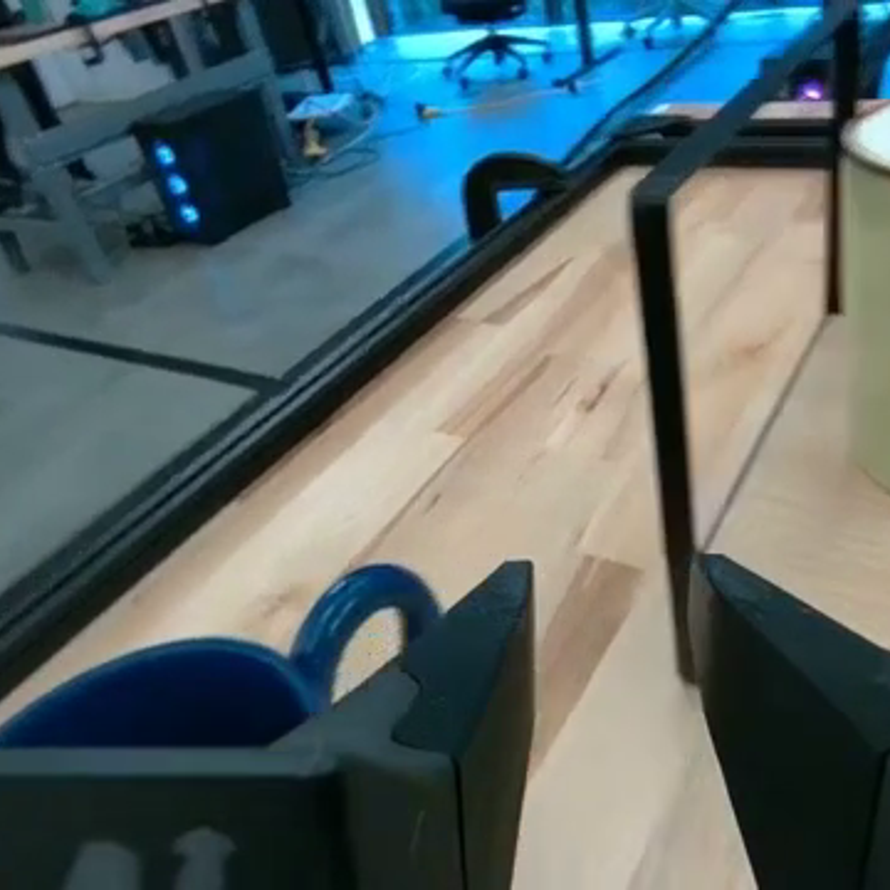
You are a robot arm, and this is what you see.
Measured horizontally, which side edge of the photo is a shorter distance from the blue mug: right or left? Left.
To keep clear of the blue mug, which way should the gripper head, left or right, from the camera's view? Right.
